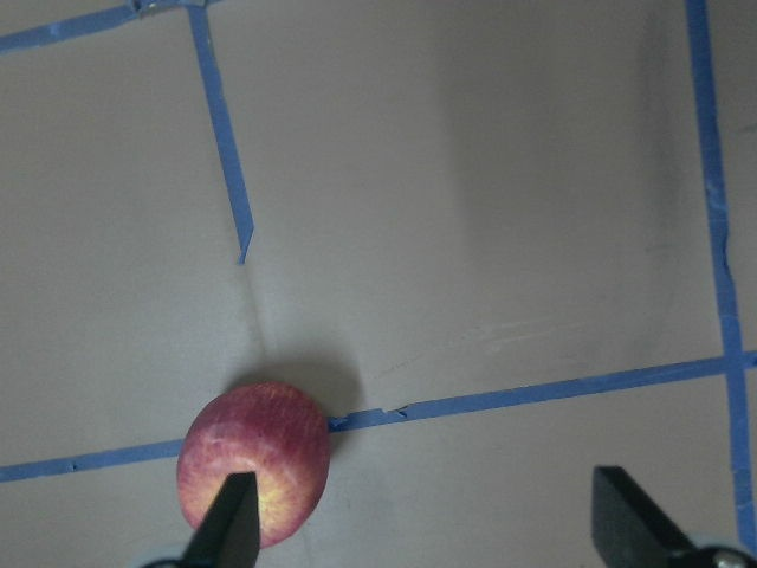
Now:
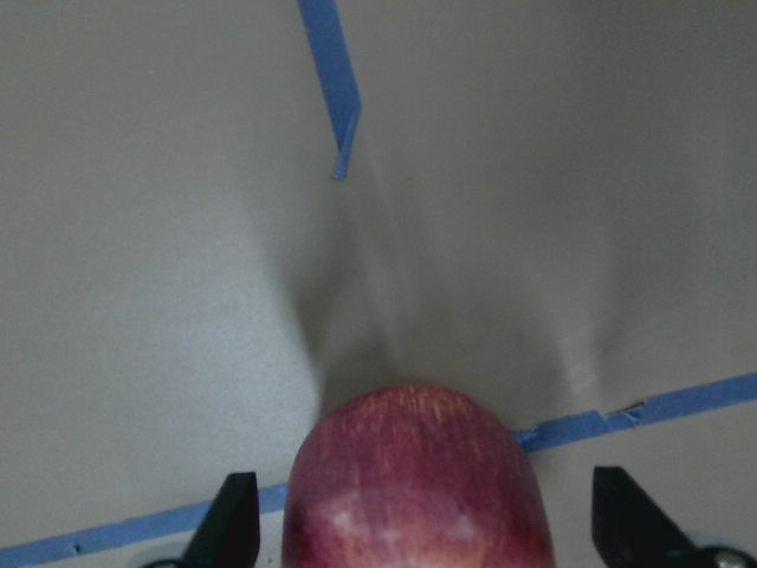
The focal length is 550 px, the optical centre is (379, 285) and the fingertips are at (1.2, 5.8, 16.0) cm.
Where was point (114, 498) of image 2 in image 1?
[98, 438]
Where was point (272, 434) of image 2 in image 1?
[195, 405]
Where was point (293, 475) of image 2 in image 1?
[194, 421]
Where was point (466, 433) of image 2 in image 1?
[282, 405]
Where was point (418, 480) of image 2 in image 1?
[244, 421]
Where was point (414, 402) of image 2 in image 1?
[263, 389]
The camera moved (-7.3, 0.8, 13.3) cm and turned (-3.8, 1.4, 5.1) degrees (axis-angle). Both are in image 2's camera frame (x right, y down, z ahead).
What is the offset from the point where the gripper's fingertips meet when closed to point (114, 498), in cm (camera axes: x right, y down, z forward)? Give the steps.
In image 1: (98, 438)
Lens distortion: small
With the camera's turn undone = (98, 438) rotated by (3.8, -1.4, -5.1) degrees = (99, 426)
Disparity in y = 426 - 498 = -72 px
Pixels from centre = 426 - 285 = 141 px
Depth = (focal length * move down - pixels from centre * move ahead) / disparity = (550 * 0.8 - 141 * 13.3) / (-72) = (440 - 1875.3) / (-72) = -1435.3 / (-72) = 19.9 cm
Right of the camera = (x - centre x) * depth / focal length = (114 - 379) * 19.9 / 550 = -9.6 cm
Down from the camera = (y - centre y) * depth / focal length = (498 - 285) * 19.9 / 550 = 7.7 cm
From the fingertips = (right, down, depth) - fingertips = (-9.6, 7.7, 19.9) - (1.2, 5.8, 16.0) = (-10.8, 1.9, 3.9) cm
Between the fingers? no
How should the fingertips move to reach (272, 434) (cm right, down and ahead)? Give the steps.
In image 1: (195, 405)
Lens distortion: small
With the camera's turn undone = (195, 405) rotated by (3.8, -1.4, -5.1) degrees = (192, 384)
Disparity in x = 192 - 272 = -80 px
Pixels from centre = 192 - 379 = -187 px
Depth = (focal length * move right - pixels from centre * move ahead) / disparity = (550 * (-7.3) - (-187) * 13.3) / (-80) = (-4015 - (-2487.1)) / (-80) = -1527.9 / (-80) = 19.1 cm
Right of the camera = (x - centre x) * depth / focal length = (272 - 379) * 19.1 / 550 = -3.7 cm
Down from the camera = (y - centre y) * depth / focal length = (434 - 285) * 19.1 / 550 = 5.2 cm
From the fingertips = (right, down, depth) - fingertips = (-3.7, 5.2, 19.1) - (1.2, 5.8, 16.0) = (-4.9, -0.6, 3.1) cm
Between the fingers? no
